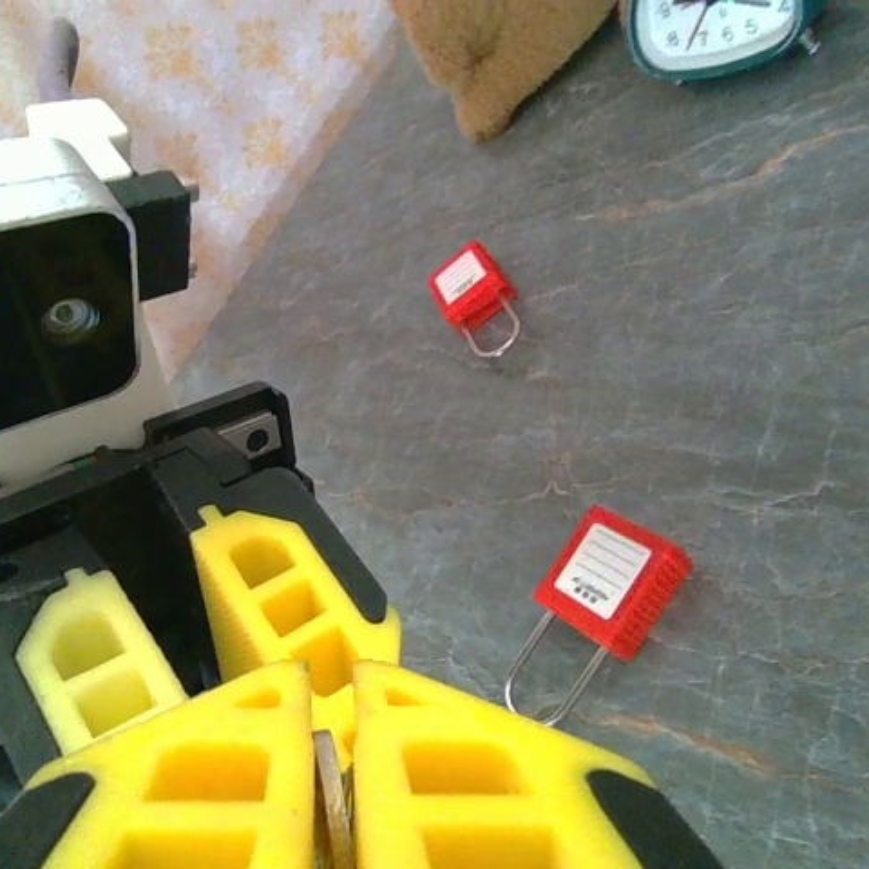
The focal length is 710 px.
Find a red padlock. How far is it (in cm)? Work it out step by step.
Position in the image: (471, 290)
Opposite edges: (452, 324), (508, 281)
Size in pixels = √((508 - 452)² + (324 - 281)²) = 71 px
Physical size ≈ 3.9 cm
Distance from the camera = focal length · physical size / size in pixels = 710 · 3.9 / 71 = 39.0 cm
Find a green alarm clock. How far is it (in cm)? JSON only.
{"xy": [685, 40], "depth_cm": 35.8}
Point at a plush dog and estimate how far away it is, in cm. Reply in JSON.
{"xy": [487, 53], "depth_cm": 45.1}
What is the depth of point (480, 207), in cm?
46.6
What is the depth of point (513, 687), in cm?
28.8
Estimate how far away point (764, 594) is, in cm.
24.0
